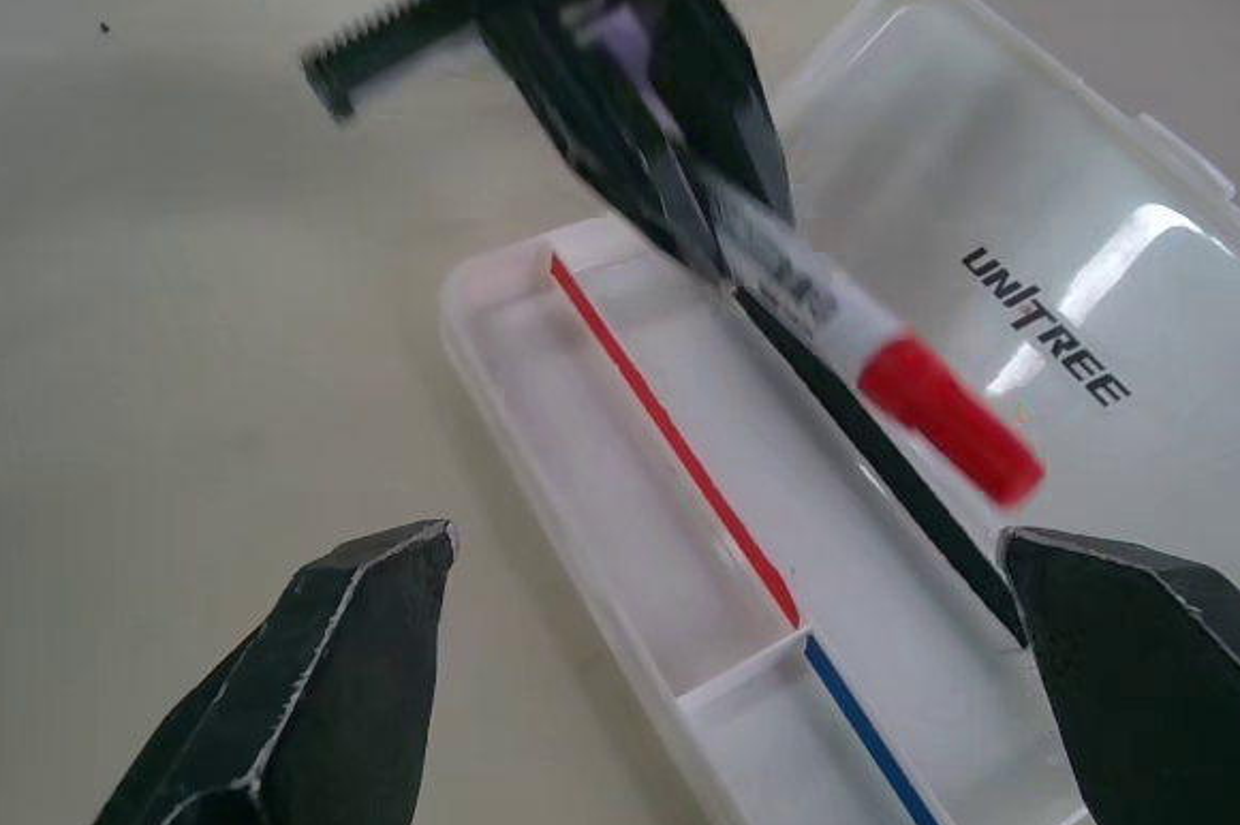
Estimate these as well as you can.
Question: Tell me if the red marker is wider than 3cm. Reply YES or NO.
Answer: NO

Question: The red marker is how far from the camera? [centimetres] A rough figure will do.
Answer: Around 14cm

